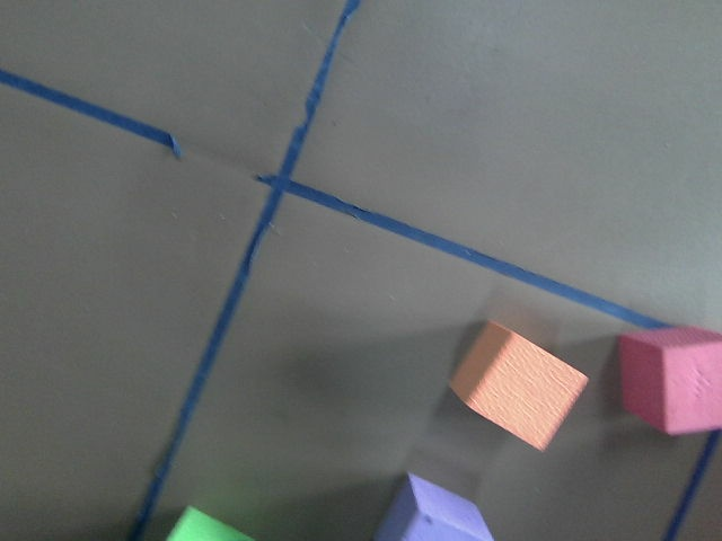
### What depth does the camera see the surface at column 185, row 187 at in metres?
0.396 m

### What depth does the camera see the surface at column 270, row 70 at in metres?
0.394 m

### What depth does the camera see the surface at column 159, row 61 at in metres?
0.392 m

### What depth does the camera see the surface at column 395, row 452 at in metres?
0.409 m

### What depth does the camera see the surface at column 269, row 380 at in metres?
0.404 m

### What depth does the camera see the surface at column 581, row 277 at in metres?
0.408 m

